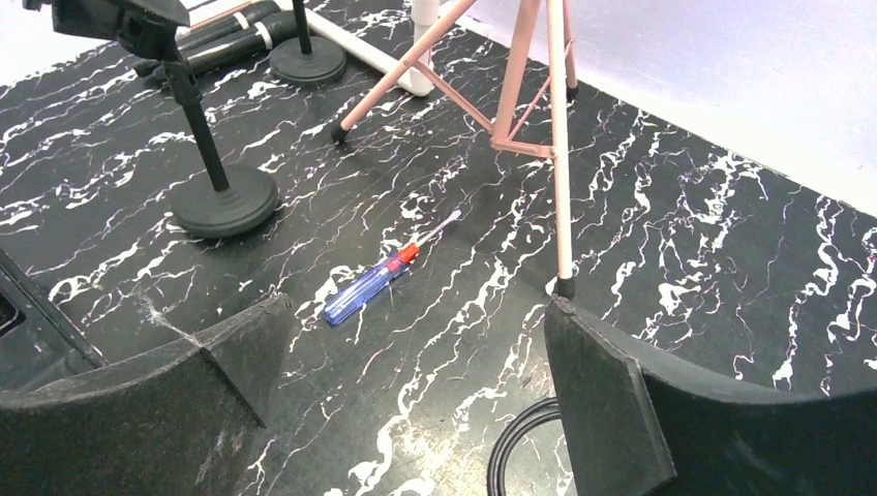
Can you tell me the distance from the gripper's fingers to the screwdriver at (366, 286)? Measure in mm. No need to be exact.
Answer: 311
